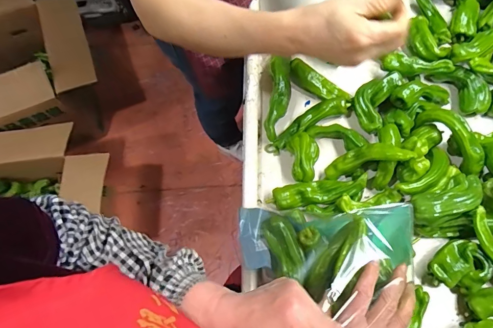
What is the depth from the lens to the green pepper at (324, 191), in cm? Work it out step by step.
Edges: (271, 198), (365, 186)
Actual size parallel to the image plane ≈ 16.0 cm
Size in the image = √((365 − 271)² + (198 − 186)²) = 95 px
Focal length ≈ 350 px
Distance = focal length × actual size ÷ size in the image = 350 × 16.0 ÷ 95 = 58.9 cm
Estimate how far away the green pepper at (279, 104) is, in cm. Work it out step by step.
Edges: (282, 57), (273, 142)
Actual size parallel to the image plane ≈ 16.5 cm
Size in the image = √((282 − 273)² + (142 − 57)²) = 85 px
Distance = focal length × actual size ÷ size in the image = 350 × 16.5 ÷ 85 = 67.9 cm
